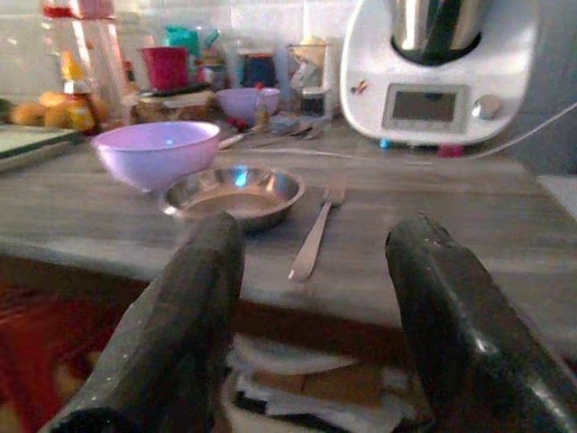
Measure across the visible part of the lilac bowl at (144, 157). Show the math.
Physical span ≈ 12.1 cm
Opposite edges: (104, 165), (218, 143)
Apparent span = sqrt((218 - 104)^2 + (165 - 143)^2) = 116 px
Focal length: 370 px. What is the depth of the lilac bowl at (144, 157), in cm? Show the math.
Distance from the camera = focal length * physical span / apparent span = 370 * 12.1 / 116 = 38.6 cm
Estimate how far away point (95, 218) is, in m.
0.382
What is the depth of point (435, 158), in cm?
54.7
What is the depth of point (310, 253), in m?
0.306
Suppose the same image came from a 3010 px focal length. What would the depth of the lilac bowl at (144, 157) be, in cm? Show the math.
Distance from the camera = focal length * physical span / apparent span = 3010 * 12.1 / 116 = 314.0 cm
